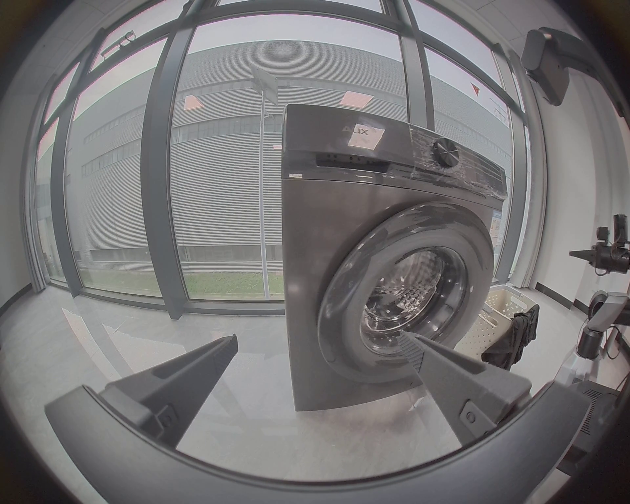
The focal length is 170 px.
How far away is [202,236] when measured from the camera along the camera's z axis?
86.9 cm

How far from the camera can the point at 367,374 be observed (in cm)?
39.6

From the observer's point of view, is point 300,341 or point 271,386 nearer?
point 300,341

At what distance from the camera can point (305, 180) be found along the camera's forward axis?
23.7cm

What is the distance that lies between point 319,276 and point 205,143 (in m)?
0.958

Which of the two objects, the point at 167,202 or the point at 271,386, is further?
the point at 167,202

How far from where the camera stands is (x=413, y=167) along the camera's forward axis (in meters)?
0.240

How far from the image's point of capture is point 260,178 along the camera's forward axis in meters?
0.820

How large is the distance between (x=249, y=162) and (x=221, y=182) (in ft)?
0.596

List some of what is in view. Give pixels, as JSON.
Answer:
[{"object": "white wall", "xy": [570, 171]}]

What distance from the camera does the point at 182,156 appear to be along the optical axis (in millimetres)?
715

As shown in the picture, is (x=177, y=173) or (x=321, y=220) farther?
(x=177, y=173)

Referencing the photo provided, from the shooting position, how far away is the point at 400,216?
10.71 inches

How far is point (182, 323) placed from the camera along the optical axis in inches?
32.47

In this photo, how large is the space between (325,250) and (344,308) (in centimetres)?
10.8

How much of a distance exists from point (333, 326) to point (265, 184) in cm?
78.0

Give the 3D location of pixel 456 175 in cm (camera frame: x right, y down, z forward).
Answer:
(27.5, -14.9, 25.3)

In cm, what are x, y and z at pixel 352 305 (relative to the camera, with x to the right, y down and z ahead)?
(6.9, 9.7, 29.5)
